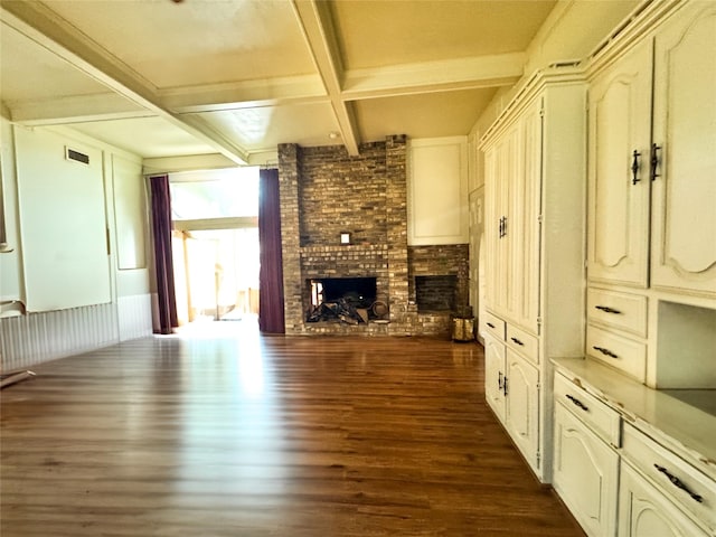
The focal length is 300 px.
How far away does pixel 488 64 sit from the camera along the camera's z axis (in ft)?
9.91

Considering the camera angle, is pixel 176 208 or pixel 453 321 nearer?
pixel 453 321

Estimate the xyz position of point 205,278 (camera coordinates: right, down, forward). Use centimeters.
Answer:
(-362, 23, 704)

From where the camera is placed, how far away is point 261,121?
14.2 feet

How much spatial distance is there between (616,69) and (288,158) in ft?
15.8

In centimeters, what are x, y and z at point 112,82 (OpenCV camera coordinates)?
(-250, -190, 303)

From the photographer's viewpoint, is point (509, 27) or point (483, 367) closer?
point (509, 27)

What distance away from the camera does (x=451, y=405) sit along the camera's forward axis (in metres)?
2.69

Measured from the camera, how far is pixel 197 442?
2258mm

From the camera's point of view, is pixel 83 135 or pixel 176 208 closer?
pixel 83 135

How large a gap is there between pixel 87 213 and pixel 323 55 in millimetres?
4840

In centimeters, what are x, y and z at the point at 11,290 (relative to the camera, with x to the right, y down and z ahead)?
(-462, 29, 396)

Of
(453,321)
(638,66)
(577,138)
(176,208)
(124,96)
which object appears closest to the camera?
(638,66)

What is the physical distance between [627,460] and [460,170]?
4.72m

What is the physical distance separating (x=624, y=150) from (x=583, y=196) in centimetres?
30

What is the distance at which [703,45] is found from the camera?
1.03m

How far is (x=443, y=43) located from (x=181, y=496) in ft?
13.3

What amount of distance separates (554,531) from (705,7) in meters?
2.24

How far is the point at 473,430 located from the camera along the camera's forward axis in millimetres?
2301

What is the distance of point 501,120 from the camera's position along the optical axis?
216 centimetres

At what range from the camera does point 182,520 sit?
5.16 feet

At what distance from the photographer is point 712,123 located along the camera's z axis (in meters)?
1.00

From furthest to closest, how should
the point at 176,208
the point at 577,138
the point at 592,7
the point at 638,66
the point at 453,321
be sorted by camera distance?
the point at 176,208 > the point at 453,321 > the point at 592,7 > the point at 577,138 > the point at 638,66
